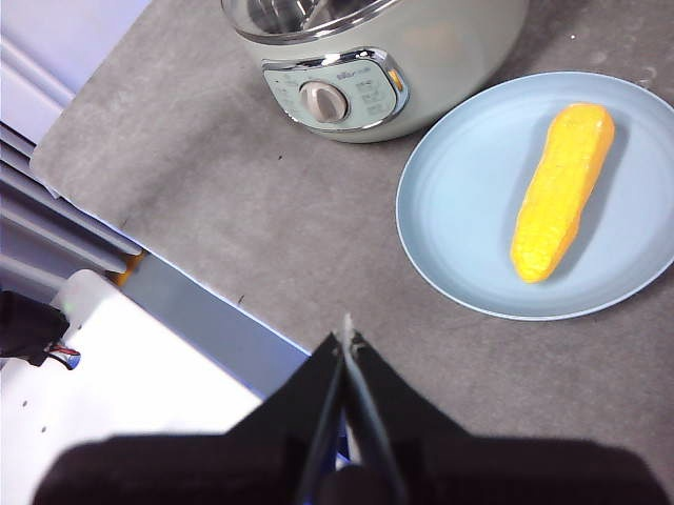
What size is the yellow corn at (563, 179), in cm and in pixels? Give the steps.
True size ≈ 12.9 cm
Opposite edges: (525, 279), (592, 105)
Apparent size = √((592 − 525)² + (279 − 105)²) = 186 px
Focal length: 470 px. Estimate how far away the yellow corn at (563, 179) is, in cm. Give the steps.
Distance from the camera = focal length × true size ÷ apparent size = 470 × 12.9 ÷ 186 = 32.6 cm
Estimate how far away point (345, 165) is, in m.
0.448
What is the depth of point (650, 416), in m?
0.266
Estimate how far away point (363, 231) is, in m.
0.405
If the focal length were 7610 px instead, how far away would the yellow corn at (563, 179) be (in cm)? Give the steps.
Distance from the camera = focal length × true size ÷ apparent size = 7610 × 12.9 ÷ 186 = 527.8 cm
